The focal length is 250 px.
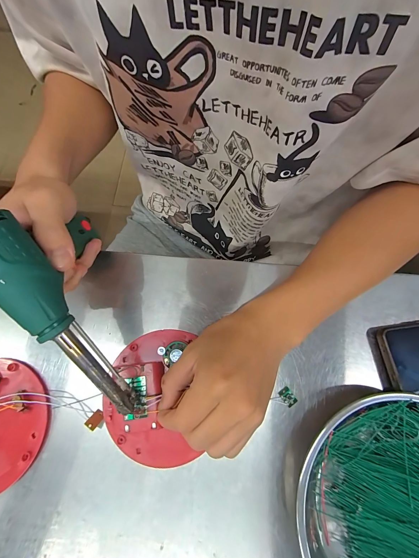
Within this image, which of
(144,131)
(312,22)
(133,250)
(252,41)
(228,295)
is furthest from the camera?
(228,295)

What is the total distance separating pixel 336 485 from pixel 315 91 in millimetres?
317

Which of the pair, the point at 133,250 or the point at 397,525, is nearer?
the point at 397,525

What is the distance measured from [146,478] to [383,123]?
367 millimetres

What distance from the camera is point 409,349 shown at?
0.828 feet

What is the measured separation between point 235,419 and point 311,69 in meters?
0.234

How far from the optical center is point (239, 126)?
0.227m

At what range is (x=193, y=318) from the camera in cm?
57.5

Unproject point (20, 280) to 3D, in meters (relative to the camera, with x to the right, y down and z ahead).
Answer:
(-0.119, 0.002, 0.157)

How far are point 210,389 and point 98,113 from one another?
364mm

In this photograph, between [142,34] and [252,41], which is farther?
[142,34]

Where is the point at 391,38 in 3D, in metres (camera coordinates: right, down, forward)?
(0.101, -0.132, 0.143)

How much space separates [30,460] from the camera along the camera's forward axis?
8.92 inches

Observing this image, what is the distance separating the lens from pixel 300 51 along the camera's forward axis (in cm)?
15.4

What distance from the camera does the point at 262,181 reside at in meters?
0.245

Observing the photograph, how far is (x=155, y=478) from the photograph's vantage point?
0.228m

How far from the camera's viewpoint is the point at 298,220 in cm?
37.8

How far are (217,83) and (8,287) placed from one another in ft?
0.702

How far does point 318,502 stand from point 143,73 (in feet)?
1.323

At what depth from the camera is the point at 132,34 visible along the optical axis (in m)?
0.193

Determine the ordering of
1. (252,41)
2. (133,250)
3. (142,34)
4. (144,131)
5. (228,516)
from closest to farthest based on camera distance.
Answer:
(252,41) → (142,34) → (228,516) → (144,131) → (133,250)

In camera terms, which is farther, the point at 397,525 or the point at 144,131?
the point at 144,131

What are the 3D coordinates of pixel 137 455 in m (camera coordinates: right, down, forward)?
(-0.067, 0.165, 0.228)
